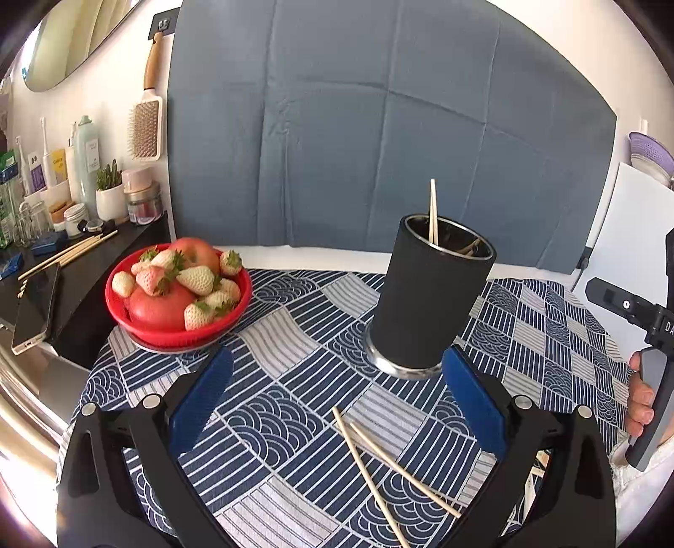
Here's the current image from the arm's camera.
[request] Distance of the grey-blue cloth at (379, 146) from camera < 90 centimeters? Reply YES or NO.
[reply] YES
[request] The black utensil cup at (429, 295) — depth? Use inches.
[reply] 9.1 inches
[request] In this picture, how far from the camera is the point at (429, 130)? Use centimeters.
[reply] 38.8 centimeters
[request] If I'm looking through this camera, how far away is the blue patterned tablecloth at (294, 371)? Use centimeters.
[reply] 27.2 centimeters
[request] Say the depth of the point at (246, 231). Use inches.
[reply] 18.5 inches
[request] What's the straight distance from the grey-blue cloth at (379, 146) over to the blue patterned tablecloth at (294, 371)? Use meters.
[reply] 0.371 meters
